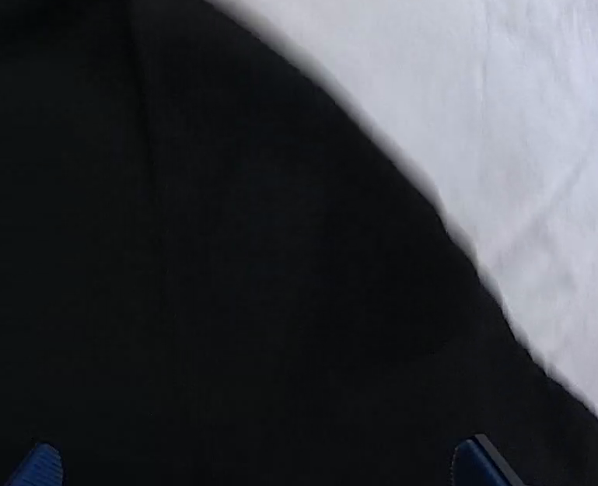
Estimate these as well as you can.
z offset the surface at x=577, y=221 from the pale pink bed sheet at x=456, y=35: 3.5 inches.
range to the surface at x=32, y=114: 4.6 inches.
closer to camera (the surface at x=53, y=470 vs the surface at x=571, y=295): The surface at x=53, y=470.
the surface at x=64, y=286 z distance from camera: 4.7 inches.
